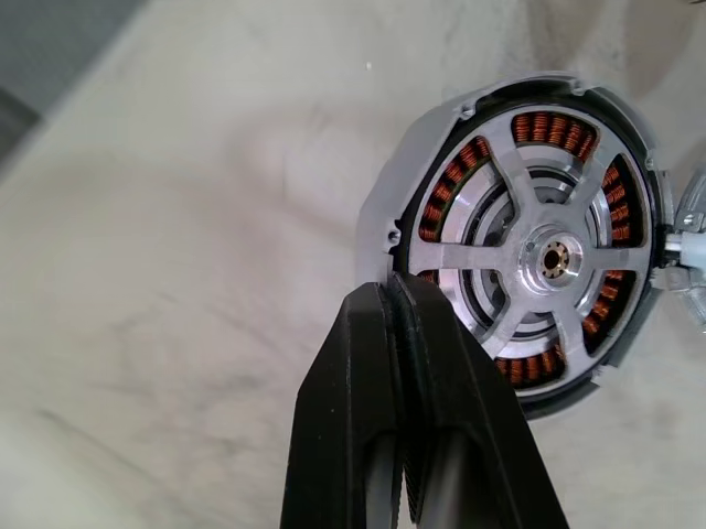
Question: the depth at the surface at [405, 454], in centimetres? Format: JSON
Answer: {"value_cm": 6.1}

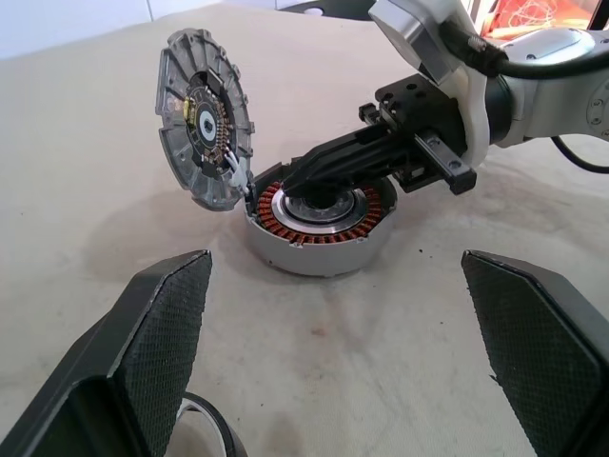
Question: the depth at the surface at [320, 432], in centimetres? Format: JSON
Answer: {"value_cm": 14.1}

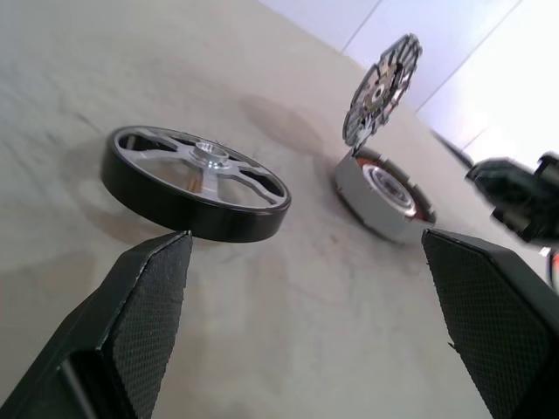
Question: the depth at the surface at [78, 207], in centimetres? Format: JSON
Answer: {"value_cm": 12.4}

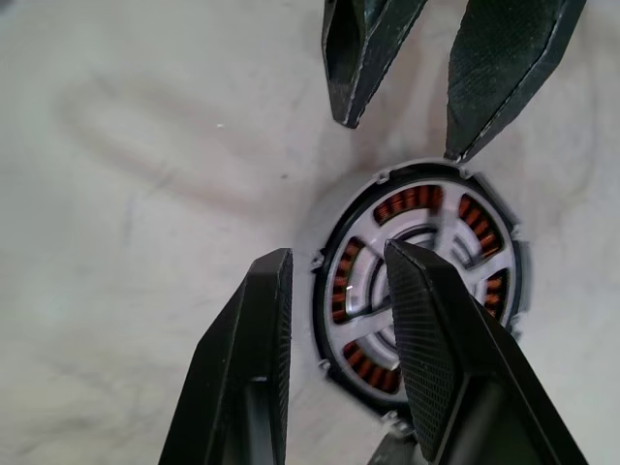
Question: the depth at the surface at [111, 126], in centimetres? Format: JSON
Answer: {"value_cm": 13.0}

